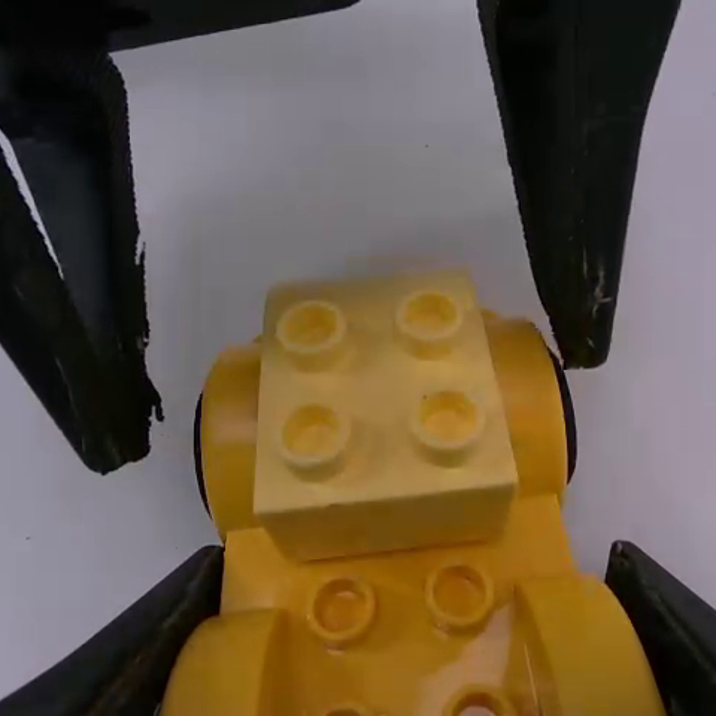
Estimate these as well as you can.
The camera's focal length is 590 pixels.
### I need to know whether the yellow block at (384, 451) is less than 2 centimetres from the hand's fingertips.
No

